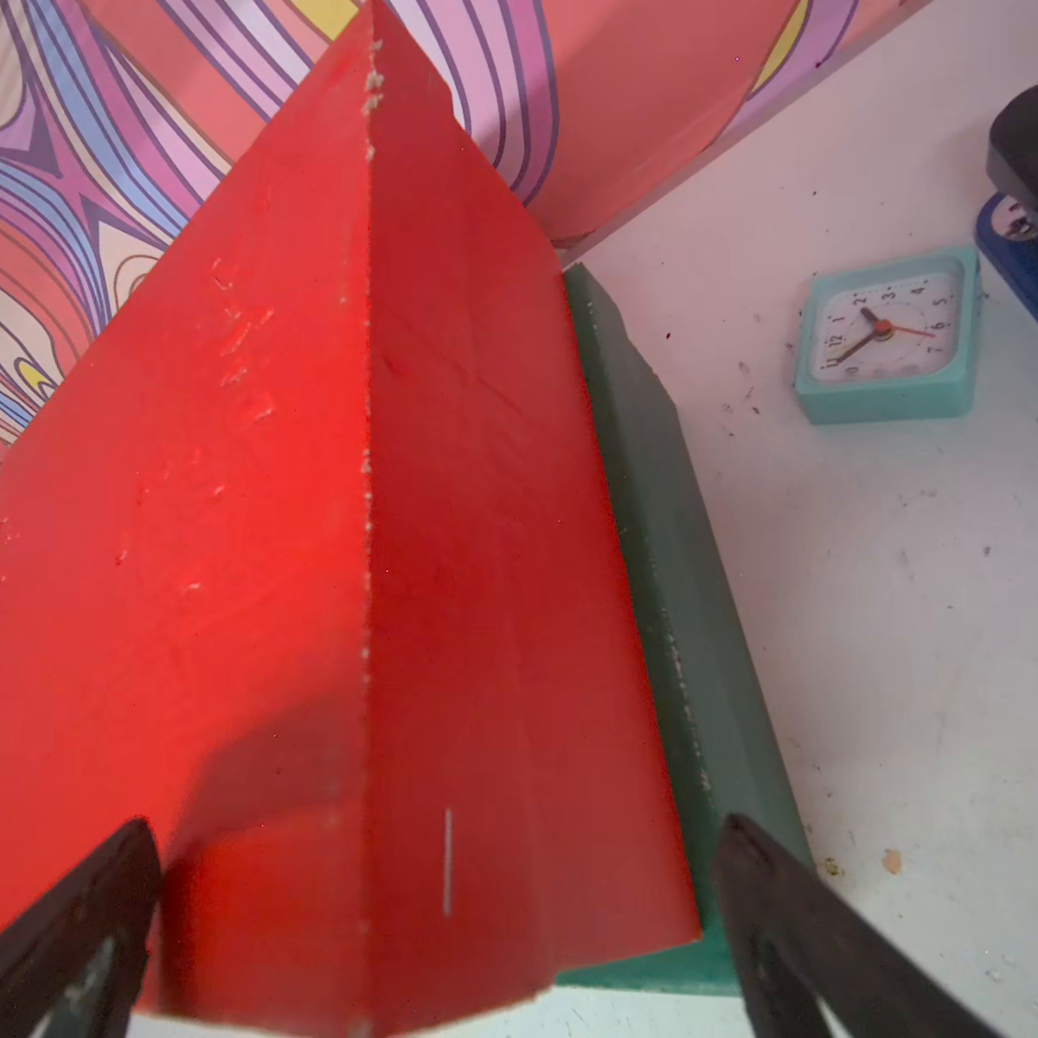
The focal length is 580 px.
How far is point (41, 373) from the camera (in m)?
0.573
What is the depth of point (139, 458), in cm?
18.8
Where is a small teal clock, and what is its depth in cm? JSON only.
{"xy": [886, 355], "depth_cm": 25.3}
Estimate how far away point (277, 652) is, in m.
0.103
